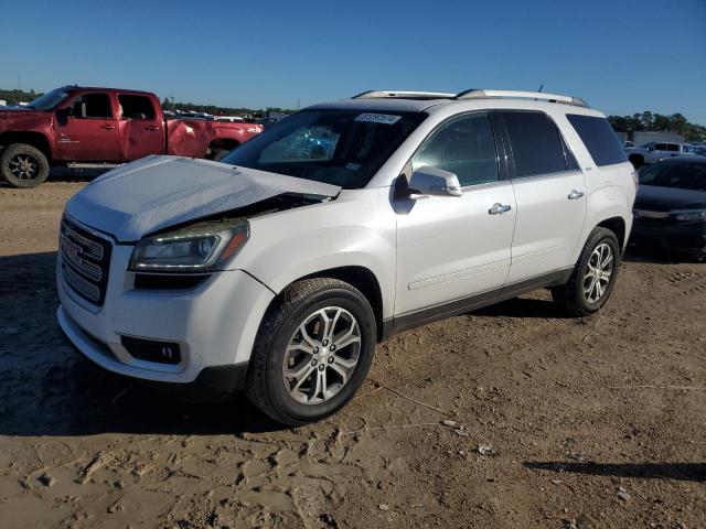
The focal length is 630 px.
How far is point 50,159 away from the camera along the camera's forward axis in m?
12.2

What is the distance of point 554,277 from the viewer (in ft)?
16.7

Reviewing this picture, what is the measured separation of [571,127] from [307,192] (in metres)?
2.84

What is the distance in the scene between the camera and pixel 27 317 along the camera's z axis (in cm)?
473

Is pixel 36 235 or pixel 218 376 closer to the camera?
pixel 218 376

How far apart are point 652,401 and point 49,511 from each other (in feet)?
11.5

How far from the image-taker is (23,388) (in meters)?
3.68

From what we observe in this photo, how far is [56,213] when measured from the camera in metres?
9.26

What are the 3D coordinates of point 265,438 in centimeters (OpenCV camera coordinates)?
(-47, 93, 336)

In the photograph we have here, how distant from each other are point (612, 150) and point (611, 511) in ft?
12.3

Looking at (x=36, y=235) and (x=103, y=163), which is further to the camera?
(x=103, y=163)

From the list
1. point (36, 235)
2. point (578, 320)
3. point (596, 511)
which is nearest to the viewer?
point (596, 511)

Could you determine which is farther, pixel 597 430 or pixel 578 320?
pixel 578 320

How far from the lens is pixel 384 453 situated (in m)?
3.26

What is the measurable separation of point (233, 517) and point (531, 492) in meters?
1.39

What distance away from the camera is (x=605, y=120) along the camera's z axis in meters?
5.79

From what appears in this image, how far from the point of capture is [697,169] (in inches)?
372

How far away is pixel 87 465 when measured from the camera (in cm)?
301

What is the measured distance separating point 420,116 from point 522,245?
126 centimetres

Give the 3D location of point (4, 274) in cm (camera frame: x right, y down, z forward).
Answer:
(-321, 10, 579)

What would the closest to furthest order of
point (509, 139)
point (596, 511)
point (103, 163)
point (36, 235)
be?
point (596, 511) < point (509, 139) < point (36, 235) < point (103, 163)

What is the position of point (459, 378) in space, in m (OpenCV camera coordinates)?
(0.72, 0.78, 4.26)

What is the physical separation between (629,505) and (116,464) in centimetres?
244
